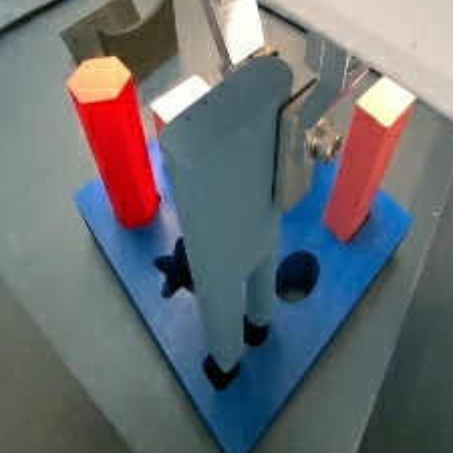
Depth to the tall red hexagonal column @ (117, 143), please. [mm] 223 millimetres.
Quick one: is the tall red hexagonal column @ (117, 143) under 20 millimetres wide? No.
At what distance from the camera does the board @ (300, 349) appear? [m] 0.238 metres.
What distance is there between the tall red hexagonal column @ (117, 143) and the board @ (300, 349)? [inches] 6.9 inches.
